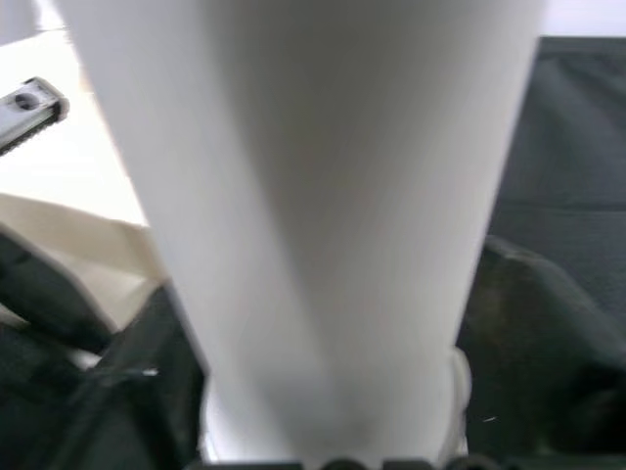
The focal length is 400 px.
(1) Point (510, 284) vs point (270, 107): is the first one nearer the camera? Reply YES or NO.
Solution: NO
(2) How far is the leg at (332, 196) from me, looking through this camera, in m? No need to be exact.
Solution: 0.05
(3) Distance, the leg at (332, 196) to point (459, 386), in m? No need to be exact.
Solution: 0.04
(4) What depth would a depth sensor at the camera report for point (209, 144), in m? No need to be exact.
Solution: 0.05
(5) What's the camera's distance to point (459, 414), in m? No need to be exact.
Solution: 0.07
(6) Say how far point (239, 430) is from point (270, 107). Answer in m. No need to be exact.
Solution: 0.05
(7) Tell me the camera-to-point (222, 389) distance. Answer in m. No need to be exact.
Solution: 0.07
